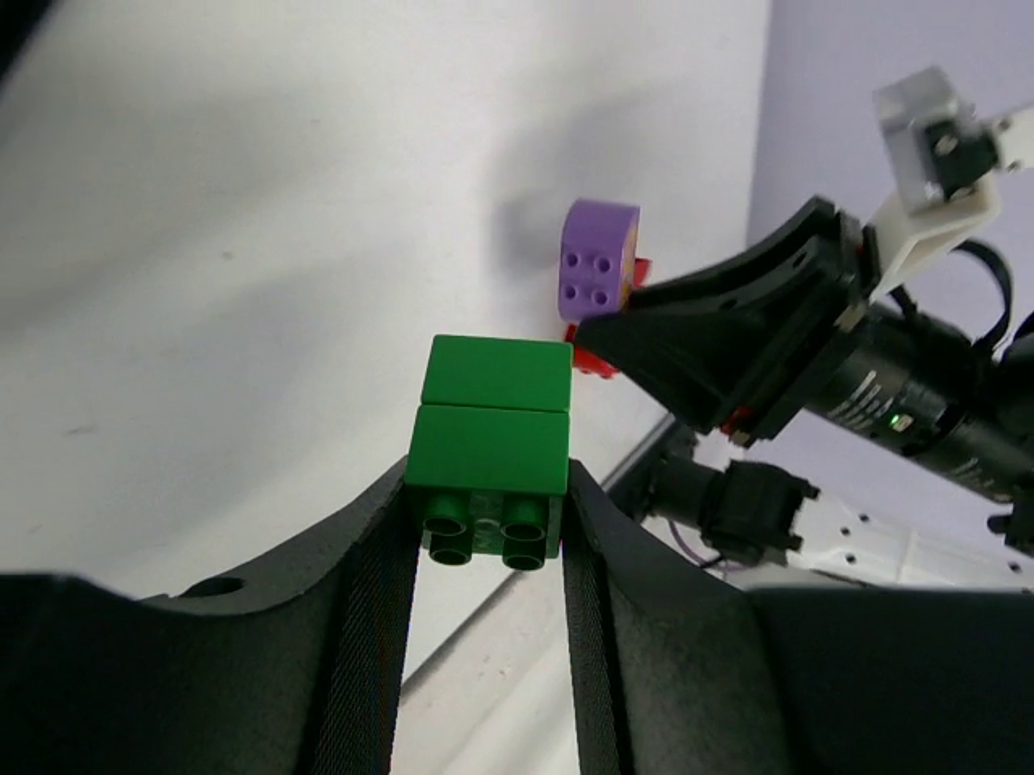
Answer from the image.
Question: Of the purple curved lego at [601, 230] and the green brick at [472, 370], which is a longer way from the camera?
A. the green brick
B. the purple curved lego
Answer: B.

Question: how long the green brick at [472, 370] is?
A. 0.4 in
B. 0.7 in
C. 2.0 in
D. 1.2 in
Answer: D.

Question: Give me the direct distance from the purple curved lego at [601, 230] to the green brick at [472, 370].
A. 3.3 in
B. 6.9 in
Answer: B.

